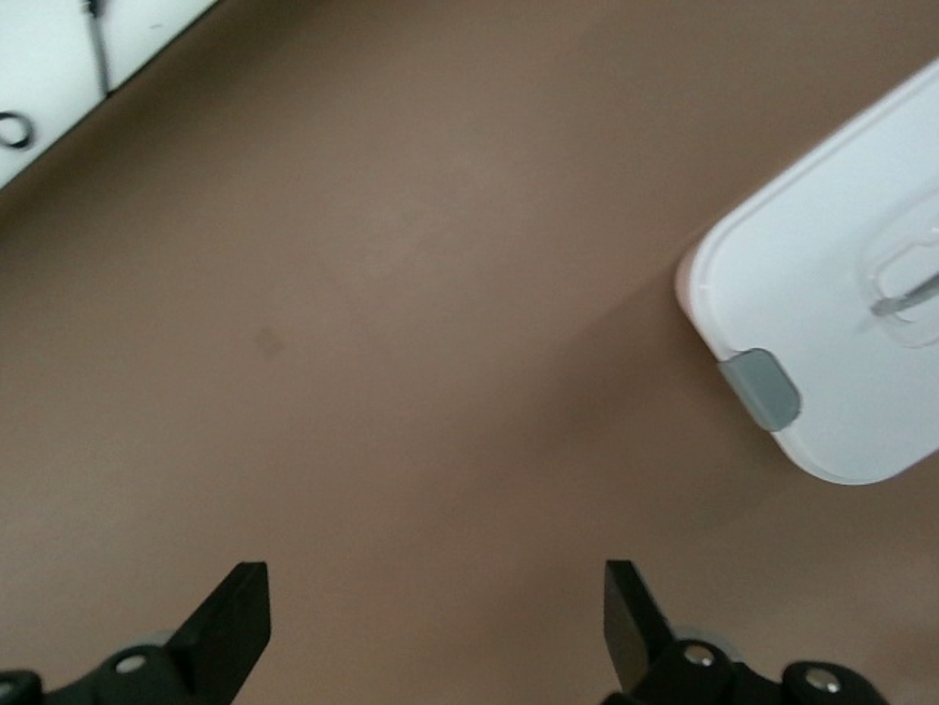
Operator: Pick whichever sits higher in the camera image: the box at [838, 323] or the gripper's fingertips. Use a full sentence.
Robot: In the camera image, the box at [838, 323] appears higher than the gripper's fingertips.
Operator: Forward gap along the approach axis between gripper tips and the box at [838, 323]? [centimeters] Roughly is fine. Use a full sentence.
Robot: Only counting the approach direction, the box at [838, 323] is forward of the fingertip plane by 25 centimeters.
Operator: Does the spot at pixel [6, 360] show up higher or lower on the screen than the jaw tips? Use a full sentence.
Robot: The spot at pixel [6, 360] is higher in the photo.
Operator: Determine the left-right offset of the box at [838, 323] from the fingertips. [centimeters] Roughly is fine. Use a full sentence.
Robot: The arm's lateral step to align the jaws with the box at [838, 323] is 27 centimeters to the right.
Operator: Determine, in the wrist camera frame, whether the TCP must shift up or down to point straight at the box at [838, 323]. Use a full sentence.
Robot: For the fingers to point right at the box at [838, 323], the wrist-cam view says move up.
